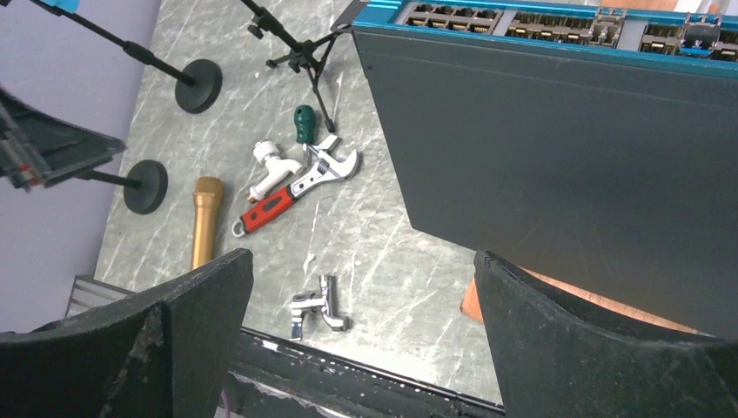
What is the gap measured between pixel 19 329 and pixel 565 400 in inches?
38.47

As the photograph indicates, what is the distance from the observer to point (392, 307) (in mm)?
515

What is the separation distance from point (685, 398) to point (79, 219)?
3.222 ft

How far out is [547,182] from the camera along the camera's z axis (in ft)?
0.949

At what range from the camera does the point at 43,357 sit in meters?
0.058

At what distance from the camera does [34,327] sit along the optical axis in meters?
0.732

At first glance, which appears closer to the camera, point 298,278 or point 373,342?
point 373,342

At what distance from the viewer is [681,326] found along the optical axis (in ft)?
1.246

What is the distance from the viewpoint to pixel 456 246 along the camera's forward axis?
19.52 inches

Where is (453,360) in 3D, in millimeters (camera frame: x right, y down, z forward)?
(98, 192, 473)

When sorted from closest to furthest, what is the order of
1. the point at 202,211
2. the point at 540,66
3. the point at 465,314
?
1. the point at 540,66
2. the point at 465,314
3. the point at 202,211

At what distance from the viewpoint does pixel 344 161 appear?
0.583 m

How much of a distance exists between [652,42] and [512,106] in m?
0.078

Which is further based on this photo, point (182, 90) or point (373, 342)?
point (182, 90)

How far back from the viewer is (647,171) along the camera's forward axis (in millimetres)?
235

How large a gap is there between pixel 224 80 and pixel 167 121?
0.157 metres

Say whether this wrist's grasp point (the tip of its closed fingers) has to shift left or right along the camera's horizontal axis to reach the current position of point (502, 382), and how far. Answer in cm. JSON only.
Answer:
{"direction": "right", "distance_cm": 4.4}

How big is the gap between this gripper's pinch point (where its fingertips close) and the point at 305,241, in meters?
0.451

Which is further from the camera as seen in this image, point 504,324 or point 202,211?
point 202,211

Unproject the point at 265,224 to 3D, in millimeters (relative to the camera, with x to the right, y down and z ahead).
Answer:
(-181, 28, 620)

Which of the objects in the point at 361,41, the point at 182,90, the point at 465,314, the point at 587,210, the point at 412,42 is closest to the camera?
the point at 412,42

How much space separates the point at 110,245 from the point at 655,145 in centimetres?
90.1

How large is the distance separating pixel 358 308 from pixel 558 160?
0.356m

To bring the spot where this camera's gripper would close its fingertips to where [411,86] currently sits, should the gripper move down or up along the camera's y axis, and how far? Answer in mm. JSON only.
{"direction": "up", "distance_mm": 106}

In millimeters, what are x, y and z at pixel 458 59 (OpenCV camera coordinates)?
(51, -91, 233)

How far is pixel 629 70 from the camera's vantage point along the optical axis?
0.613 ft

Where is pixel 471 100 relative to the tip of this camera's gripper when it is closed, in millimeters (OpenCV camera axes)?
(71, -91, 108)
